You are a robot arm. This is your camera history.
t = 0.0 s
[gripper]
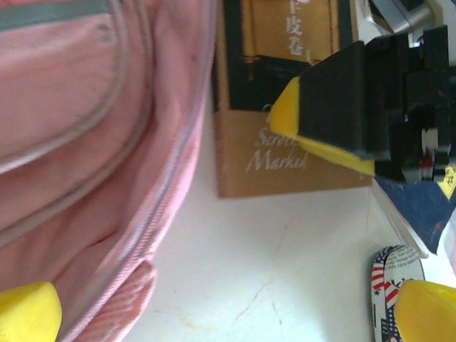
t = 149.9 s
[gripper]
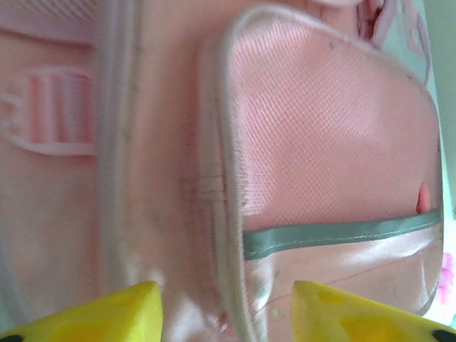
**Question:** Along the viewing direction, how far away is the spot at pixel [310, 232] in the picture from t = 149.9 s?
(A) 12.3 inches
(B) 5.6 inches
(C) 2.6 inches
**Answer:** (B) 5.6 inches

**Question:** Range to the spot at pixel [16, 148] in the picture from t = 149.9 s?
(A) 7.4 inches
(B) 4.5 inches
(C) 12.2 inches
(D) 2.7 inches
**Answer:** (B) 4.5 inches

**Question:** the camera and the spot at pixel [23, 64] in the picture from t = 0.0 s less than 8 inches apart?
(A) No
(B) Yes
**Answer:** (B) Yes

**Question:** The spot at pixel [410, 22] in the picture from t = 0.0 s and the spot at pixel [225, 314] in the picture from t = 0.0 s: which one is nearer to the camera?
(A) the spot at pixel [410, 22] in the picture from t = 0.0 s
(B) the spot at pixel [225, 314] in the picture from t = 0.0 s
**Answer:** (A) the spot at pixel [410, 22] in the picture from t = 0.0 s

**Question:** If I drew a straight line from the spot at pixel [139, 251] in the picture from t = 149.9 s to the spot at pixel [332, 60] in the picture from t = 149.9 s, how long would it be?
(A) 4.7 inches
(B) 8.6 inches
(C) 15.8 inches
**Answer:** (A) 4.7 inches

